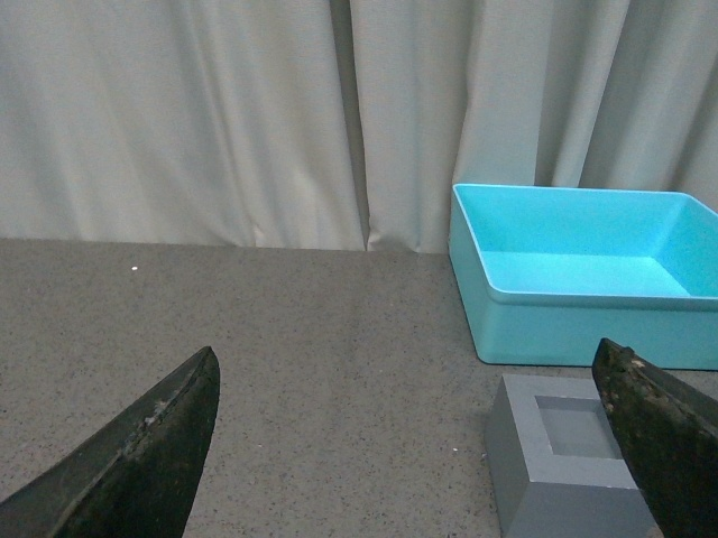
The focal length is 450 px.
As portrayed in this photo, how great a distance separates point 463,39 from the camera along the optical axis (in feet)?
1.700

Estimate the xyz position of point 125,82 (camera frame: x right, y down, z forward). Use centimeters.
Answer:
(-27.8, -23.1, 52.9)

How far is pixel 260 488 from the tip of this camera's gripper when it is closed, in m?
0.304

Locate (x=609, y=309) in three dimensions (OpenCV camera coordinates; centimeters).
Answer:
(23.3, 3.2, 41.2)

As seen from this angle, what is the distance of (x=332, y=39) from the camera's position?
0.505 metres

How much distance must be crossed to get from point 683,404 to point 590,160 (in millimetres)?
619

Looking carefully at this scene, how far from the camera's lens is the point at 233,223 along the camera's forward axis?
65.1 centimetres

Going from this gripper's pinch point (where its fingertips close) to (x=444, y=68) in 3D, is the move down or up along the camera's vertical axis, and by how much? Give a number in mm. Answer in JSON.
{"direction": "up", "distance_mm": 267}

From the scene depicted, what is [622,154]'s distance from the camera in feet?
1.945

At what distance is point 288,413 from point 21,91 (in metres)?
0.521

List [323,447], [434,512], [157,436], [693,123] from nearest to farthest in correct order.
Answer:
[157,436] < [434,512] < [323,447] < [693,123]

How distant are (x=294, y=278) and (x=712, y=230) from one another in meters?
0.538

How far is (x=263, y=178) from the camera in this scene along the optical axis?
2.010ft

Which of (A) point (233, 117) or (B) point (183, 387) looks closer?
(B) point (183, 387)

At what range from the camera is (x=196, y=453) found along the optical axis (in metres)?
0.086

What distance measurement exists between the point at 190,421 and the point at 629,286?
0.649m

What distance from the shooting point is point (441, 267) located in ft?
2.066

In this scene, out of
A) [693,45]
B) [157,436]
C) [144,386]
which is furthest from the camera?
[693,45]

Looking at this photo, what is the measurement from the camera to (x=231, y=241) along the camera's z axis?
0.661 metres

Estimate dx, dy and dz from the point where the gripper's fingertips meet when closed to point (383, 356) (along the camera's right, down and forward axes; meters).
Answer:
(0.016, 0.068, 0.377)

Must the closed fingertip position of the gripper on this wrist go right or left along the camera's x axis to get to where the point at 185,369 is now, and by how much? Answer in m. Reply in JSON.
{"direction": "left", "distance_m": 0.044}

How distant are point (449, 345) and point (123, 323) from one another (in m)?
0.373

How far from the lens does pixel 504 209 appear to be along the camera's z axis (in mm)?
617

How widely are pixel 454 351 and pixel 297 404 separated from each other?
0.179 metres

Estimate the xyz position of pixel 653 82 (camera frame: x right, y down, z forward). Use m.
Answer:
(0.356, -0.233, 0.534)

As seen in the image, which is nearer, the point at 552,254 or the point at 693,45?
the point at 693,45
